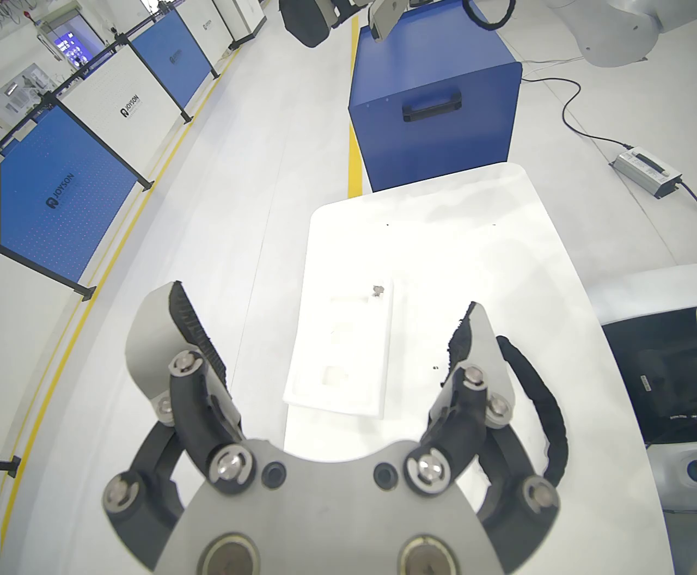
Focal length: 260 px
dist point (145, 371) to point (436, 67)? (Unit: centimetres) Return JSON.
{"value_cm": 87.5}
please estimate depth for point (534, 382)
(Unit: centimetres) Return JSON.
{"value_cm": 41.3}
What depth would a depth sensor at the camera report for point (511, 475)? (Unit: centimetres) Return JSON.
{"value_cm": 6.8}
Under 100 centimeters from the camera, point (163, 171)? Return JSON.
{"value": false}
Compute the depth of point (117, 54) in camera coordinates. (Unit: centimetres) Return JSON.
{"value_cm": 265.1}
